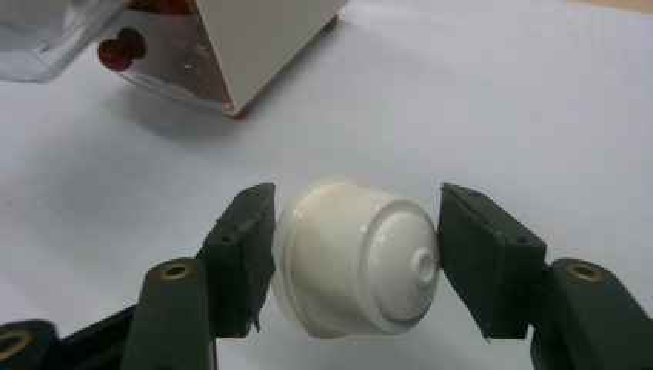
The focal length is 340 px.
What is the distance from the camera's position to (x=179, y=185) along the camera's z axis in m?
0.202

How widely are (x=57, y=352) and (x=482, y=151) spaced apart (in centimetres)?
20.8

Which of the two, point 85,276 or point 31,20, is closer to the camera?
point 31,20

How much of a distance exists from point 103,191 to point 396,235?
195mm

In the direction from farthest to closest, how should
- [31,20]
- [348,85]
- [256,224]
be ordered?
[348,85] > [31,20] > [256,224]

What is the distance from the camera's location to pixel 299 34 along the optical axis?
0.767 feet

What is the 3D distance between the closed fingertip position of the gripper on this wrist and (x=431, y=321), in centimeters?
7.5

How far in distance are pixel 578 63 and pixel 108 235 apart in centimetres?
33.2

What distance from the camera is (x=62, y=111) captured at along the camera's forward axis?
25.0 centimetres

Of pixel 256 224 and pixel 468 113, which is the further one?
pixel 468 113

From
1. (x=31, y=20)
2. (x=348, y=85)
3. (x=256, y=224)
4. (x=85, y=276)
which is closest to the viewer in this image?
(x=256, y=224)

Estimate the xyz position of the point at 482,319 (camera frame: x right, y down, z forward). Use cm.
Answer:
(3.5, 3.0, 7.4)

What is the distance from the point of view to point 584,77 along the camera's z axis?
0.767 feet

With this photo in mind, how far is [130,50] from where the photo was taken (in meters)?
0.189

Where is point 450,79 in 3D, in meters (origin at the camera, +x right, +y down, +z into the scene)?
(0.090, -0.076, 0.242)

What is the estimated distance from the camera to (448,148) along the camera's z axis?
0.204 m

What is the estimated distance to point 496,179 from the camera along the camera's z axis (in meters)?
0.189

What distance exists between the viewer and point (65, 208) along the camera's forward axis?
198 millimetres

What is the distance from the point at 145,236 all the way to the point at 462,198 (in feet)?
0.550

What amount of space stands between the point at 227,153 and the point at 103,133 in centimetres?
9.6

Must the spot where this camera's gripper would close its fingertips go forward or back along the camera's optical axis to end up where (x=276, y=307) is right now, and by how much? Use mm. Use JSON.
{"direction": "forward", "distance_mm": 43}

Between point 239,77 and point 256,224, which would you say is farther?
point 239,77

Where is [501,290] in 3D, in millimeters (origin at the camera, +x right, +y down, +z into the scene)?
(36, 22, 69)

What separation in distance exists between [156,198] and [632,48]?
0.351 m

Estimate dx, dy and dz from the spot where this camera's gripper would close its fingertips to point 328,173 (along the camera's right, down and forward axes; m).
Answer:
(-0.007, -0.013, 0.087)

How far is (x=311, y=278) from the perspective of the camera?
85mm

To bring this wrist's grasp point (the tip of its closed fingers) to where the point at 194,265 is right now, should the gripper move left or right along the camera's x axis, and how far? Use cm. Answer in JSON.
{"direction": "left", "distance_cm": 3.4}
